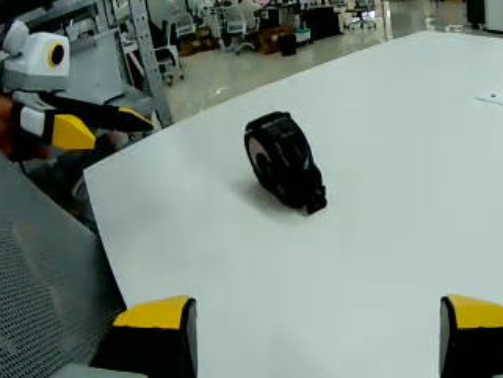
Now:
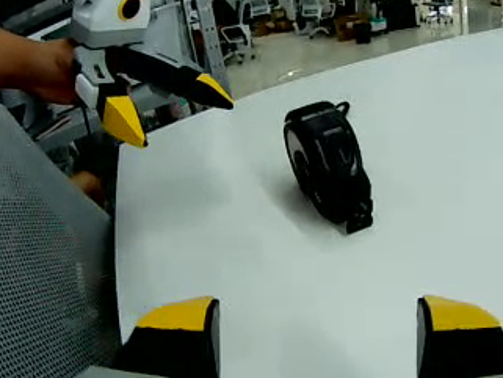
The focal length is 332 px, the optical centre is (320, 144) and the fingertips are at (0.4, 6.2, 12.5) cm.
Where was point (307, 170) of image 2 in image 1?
[270, 168]
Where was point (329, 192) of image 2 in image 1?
[290, 183]
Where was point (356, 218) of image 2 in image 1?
[313, 202]
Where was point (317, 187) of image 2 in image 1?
[279, 181]
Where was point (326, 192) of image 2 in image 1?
[288, 184]
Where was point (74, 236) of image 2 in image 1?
[64, 253]
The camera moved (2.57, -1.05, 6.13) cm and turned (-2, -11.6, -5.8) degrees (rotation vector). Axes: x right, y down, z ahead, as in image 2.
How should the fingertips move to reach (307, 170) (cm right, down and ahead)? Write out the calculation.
Same point in image 1: (270, 168)
Lens distortion: small
With the camera's turn undone = (270, 168) rotated by (2, 11.6, 5.8) degrees = (336, 154)
Disparity in x = 336 - 307 = 29 px
Pixels from centre = 336 - 320 = 16 px
Depth = (focal length × move right - pixels from centre × move ahead) / disparity = (332 × 2.57 - 16 × 6.13) / 29 = (853.24 - 98.08) / 29 = 755.16 / 29 = 26.0 cm
Right of the camera = (x - centre x) × depth / focal length = (307 - 320) × 26.0 / 332 = -1.0 cm
Down from the camera = (y - centre y) × depth / focal length = (170 - 144) × 26.0 / 332 = 2.0 cm
Offset = (right, down, depth) - fingertips = (-1.0, 2.0, 26.0) - (0.4, 6.2, 12.5) = (-1.4, -4.2, 13.5) cm
If I closed now, would that point be between the fingertips? no
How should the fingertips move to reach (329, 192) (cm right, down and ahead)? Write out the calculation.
Same point in image 1: (290, 183)
Lens distortion: small
With the camera's turn undone = (290, 183) rotated by (2, 11.6, 5.8) degrees = (354, 171)
Disparity in x = 354 - 329 = 25 px
Pixels from centre = 354 - 320 = 34 px
Depth = (focal length × move right - pixels from centre × move ahead) / disparity = (332 × 2.57 - 34 × 6.13) / 25 = (853.24 - 208.42) / 25 = 644.82 / 25 = 25.8 cm
Right of the camera = (x - centre x) × depth / focal length = (329 - 320) × 25.8 / 332 = 0.7 cm
Down from the camera = (y - centre y) × depth / focal length = (192 - 144) × 25.8 / 332 = 3.7 cm
Offset = (right, down, depth) - fingertips = (0.7, 3.7, 25.8) - (0.4, 6.2, 12.5) = (0.3, -2.5, 13.3) cm
If I closed now, would that point be between the fingertips? no
